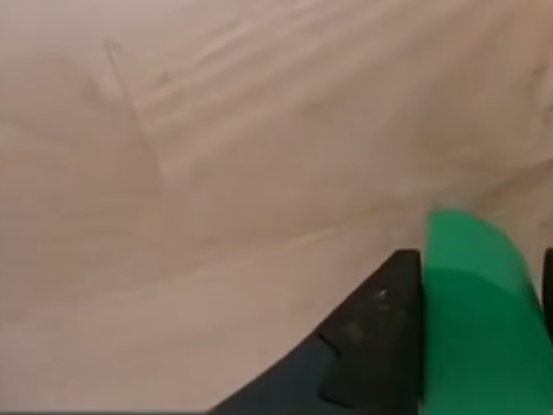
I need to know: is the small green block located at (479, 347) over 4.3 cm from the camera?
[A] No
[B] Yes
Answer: [B] Yes
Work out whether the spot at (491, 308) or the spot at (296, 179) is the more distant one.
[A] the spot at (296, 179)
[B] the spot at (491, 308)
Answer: [A] the spot at (296, 179)
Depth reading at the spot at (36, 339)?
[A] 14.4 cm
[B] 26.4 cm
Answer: [A] 14.4 cm
